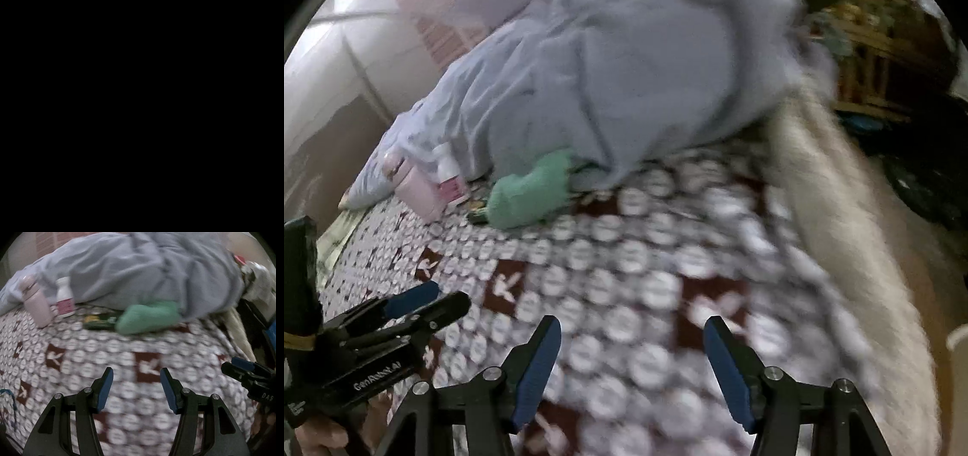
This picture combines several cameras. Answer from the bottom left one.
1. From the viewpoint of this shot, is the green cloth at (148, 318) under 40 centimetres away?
Yep
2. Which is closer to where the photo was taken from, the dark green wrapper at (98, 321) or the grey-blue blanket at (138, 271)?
Pretty sure it's the grey-blue blanket.
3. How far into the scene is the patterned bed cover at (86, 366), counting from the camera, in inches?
Around 6.7 inches.
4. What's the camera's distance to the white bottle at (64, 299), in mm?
The white bottle at (64, 299) sits about 213 millimetres away.
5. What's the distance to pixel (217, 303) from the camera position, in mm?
196 millimetres, roughly.
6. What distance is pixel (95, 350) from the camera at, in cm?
Somewhere near 19.3 centimetres.
